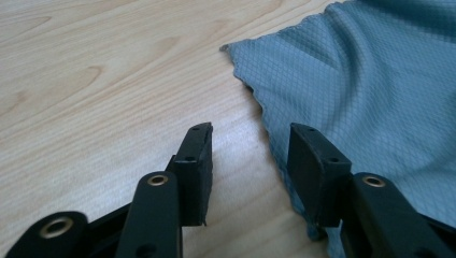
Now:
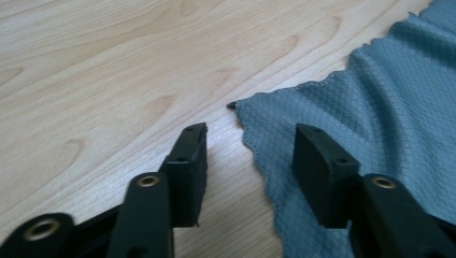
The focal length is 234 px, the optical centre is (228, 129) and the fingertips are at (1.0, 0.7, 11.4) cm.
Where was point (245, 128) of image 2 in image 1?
[236, 65]
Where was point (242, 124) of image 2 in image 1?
[233, 62]
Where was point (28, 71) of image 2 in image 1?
[55, 19]
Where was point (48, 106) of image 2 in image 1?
[73, 43]
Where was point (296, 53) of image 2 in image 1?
[280, 10]
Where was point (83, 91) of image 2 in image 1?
[102, 33]
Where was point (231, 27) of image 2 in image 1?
out of view
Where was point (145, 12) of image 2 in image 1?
out of view
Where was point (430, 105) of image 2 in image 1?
[389, 46]
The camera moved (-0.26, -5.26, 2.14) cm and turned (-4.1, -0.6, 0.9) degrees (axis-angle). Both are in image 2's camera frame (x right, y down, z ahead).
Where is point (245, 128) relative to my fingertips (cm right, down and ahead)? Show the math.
Match in image 1: (236, 65)
Lens distortion: small
With the camera's turn undone = (236, 65) rotated by (4.1, 0.6, -0.9) degrees = (238, 46)
Disparity in y = 46 - 128 = -82 px
Pixels from centre = 46 - 129 = -83 px
Depth = (focal length · move down - pixels from centre · move ahead) / disparity = (234 · (-5.26) - (-83) · 2.14) / (-82) = (-1230.84 - (-177.62)) / (-82) = -1053.22 / (-82) = 12.8 cm
Right of the camera = (x - centre x) · depth / focal length = (245 - 228) · 12.8 / 234 = 0.9 cm
Down from the camera = (y - centre y) · depth / focal length = (128 - 129) · 12.8 / 234 = -0.1 cm
From the fingertips = (right, down, depth) - fingertips = (0.9, -0.1, 12.8) - (1.0, 0.7, 11.4) = (-0.1, -0.8, 1.4) cm
Between the fingers? no
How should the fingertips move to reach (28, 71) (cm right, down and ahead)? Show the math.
Match in image 1: (55, 19)
Lens distortion: small
With the camera's turn undone = (55, 19) rotated by (4.1, 0.6, -0.9) degrees = (51, 2)
Disparity in y = 2 - 71 = -69 px
Pixels from centre = 2 - 129 = -127 px
Depth = (focal length · move down - pixels from centre · move ahead) / disparity = (234 · (-5.26) - (-127) · 2.14) / (-69) = (-1230.84 - (-271.78)) / (-69) = -959.06 / (-69) = 13.9 cm
Right of the camera = (x - centre x) · depth / focal length = (28 - 228) · 13.9 / 234 = -11.9 cm
Down from the camera = (y - centre y) · depth / focal length = (71 - 129) · 13.9 / 234 = -3.4 cm
From the fingertips = (right, down, depth) - fingertips = (-11.9, -3.4, 13.9) - (1.0, 0.7, 11.4) = (-12.9, -4.1, 2.5) cm
Between the fingers? no
